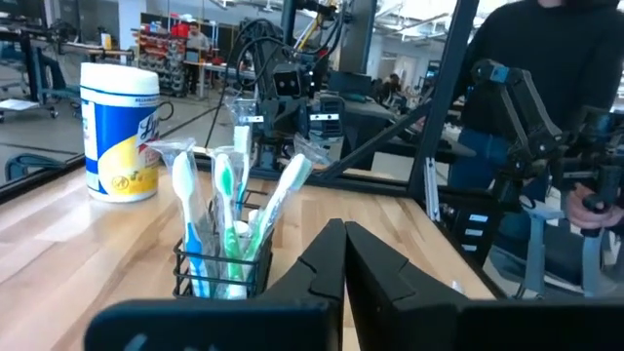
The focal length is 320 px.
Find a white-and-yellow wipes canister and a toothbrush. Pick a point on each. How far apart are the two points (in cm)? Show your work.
White-and-yellow wipes canister: at (120, 91), depth ≈ 46.2 cm
Toothbrush: at (182, 180), depth ≈ 23.4 cm
Offset across the image ≈ 23.0 cm
Depth offset = 46.2 − 23.4 = 22.8 cm
Distance = √(offset across the image² + depth offset²) = √(23.0² + 22.8²) = 32.4 cm
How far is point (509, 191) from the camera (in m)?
0.756
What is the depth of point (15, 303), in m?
0.303
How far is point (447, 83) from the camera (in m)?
0.653
